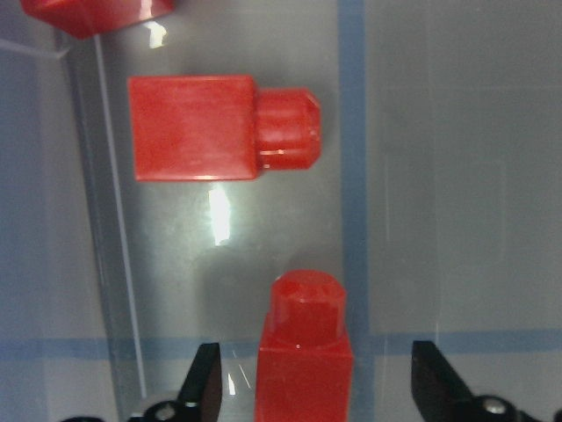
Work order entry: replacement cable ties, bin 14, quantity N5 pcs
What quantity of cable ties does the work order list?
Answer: The work order lists N5 pcs of cable ties.
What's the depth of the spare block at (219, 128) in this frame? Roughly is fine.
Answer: 5 inches
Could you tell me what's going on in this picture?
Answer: A gripper's two dark fingers are on either side of a red block-like piece with a rounded end, with more red pieces nearby on a grey surface marked with blue lines.
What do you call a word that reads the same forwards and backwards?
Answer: It is called a palindrome.
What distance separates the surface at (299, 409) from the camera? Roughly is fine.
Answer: 5 inches
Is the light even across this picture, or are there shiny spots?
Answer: There are a few bright reflections on the shiny surface, while the rest of the scene is fairly dim.
